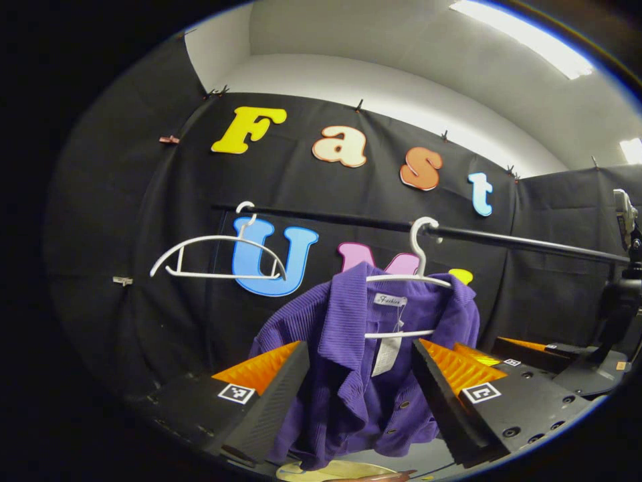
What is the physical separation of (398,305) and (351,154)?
76.6cm

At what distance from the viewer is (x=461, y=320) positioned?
0.763 feet

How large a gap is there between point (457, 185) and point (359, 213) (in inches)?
20.76

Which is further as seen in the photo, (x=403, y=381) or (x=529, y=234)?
(x=529, y=234)

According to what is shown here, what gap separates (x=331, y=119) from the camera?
875 mm

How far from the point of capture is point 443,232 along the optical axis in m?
0.252

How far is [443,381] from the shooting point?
71 mm

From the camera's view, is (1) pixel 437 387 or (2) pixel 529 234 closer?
(1) pixel 437 387

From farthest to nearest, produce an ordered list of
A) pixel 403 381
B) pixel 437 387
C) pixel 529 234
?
1. pixel 529 234
2. pixel 403 381
3. pixel 437 387

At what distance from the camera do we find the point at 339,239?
781 mm

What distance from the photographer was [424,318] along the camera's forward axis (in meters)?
0.290

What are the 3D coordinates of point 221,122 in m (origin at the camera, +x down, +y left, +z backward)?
(-0.669, 0.543, -0.847)

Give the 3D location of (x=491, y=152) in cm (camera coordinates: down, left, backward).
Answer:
(-89.2, -139.4, -123.7)

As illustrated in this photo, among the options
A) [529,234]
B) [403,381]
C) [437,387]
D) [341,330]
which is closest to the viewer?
[437,387]

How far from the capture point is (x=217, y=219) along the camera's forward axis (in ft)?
2.561

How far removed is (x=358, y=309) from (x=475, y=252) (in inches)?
33.57

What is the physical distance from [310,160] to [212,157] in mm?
454

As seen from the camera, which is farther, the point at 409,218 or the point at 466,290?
the point at 409,218

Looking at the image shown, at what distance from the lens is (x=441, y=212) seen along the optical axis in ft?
2.655

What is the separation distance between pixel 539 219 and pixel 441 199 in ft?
1.871

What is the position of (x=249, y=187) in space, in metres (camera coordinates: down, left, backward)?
(-0.235, 0.288, -0.792)

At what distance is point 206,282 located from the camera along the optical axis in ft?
1.679

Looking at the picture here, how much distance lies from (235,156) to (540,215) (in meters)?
1.484
